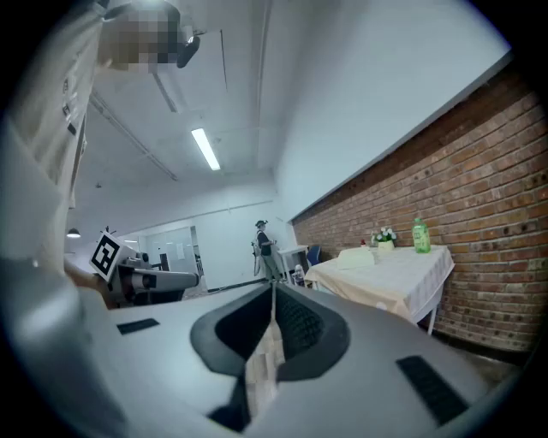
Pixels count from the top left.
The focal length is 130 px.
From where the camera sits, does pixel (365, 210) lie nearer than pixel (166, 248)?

Yes

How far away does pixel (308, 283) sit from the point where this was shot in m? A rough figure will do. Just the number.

1.1

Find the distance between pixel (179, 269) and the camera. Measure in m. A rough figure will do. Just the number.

3.0

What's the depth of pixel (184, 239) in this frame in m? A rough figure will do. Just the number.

3.2

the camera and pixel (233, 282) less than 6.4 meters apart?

Yes

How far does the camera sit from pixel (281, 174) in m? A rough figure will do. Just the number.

3.0

